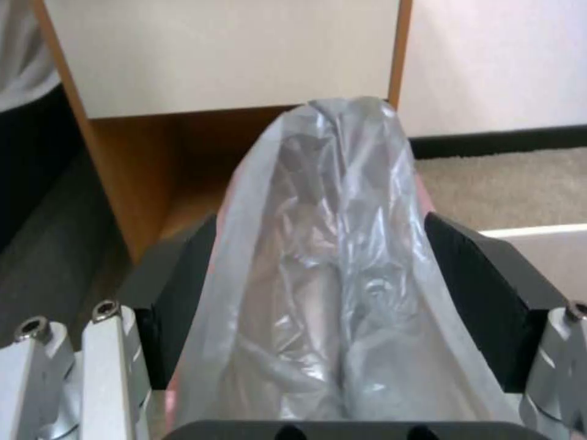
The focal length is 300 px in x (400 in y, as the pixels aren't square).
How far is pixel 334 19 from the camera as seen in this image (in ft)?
1.019

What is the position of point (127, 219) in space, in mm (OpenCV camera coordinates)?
(-250, -3, 447)

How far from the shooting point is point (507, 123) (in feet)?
2.437

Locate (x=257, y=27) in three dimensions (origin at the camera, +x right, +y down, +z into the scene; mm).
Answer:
(-38, -152, 311)

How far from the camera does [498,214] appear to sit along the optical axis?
25.82 inches

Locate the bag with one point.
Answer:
(329, 257)

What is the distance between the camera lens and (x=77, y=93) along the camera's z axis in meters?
0.338

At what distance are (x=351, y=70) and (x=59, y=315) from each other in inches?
20.43

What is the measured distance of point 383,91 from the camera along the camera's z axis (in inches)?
13.84

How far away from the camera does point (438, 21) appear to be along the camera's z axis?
62.0 centimetres

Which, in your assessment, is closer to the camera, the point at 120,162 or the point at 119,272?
the point at 120,162

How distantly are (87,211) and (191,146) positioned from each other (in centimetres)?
23.5

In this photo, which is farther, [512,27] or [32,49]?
[512,27]

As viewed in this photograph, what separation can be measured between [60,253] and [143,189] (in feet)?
0.499

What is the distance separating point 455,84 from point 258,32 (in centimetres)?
56.6

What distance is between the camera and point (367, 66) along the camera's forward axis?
0.336 m

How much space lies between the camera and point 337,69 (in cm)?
33.6

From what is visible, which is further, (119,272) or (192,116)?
(192,116)
